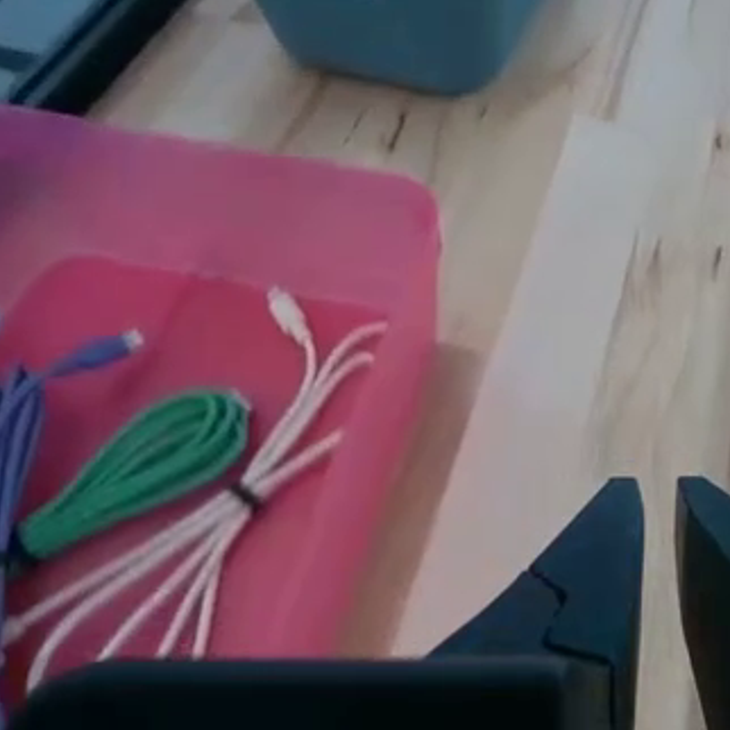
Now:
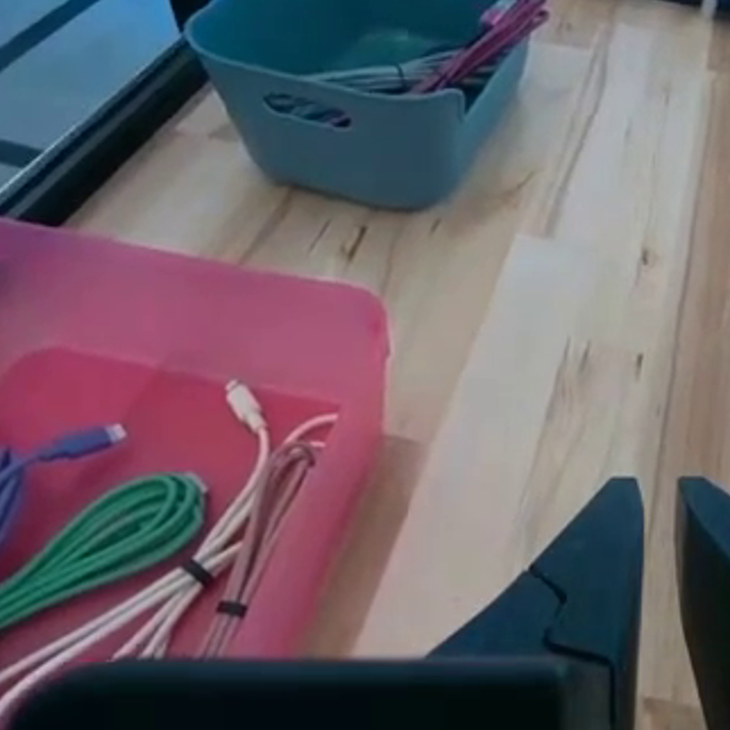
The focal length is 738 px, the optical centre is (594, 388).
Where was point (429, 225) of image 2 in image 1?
[476, 112]
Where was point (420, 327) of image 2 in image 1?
[472, 224]
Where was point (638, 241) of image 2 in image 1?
[710, 123]
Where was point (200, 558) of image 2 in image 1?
[249, 481]
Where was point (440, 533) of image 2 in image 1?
[504, 451]
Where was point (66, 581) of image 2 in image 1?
[109, 505]
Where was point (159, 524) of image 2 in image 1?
[200, 444]
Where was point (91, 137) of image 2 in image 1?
[103, 21]
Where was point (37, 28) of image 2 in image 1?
out of view
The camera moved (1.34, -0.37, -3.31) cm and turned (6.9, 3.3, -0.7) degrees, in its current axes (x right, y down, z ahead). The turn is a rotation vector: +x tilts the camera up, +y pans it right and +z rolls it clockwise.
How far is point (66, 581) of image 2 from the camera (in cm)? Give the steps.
Match in image 1: (109, 505)
Lens distortion: too large to triangulate
Estimated depth ≈ 25.5 cm
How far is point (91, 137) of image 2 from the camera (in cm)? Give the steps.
Match in image 1: (103, 21)
Lens distortion: too large to triangulate
Estimated depth ≈ 40.3 cm
